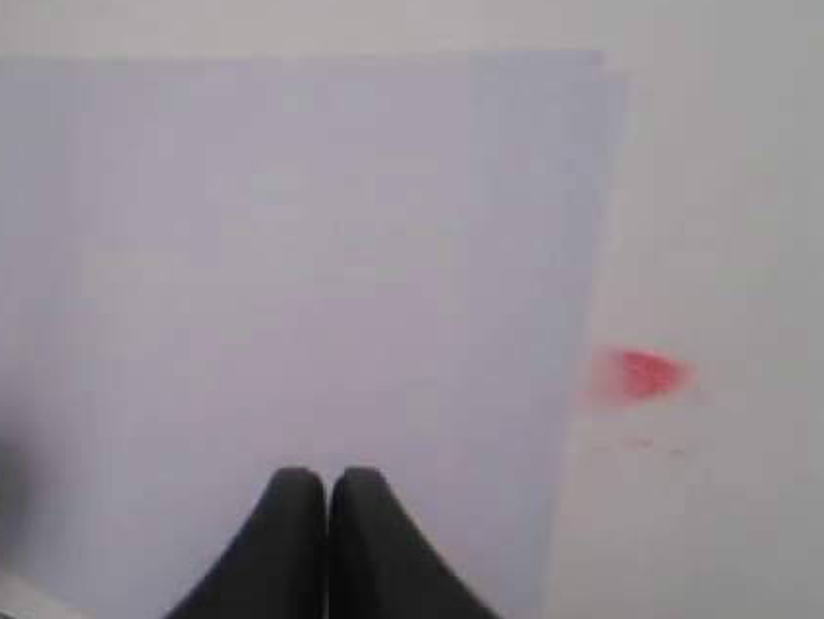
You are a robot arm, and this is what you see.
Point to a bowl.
I can't spot any bowl.

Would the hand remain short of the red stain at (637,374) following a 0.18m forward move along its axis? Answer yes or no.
No

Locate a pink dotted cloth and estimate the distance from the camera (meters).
I can't find the pink dotted cloth in this picture.

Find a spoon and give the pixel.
I'd need a view that shows the spoon, and this one doesn't.

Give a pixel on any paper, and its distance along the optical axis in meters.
(273,264), 0.307m

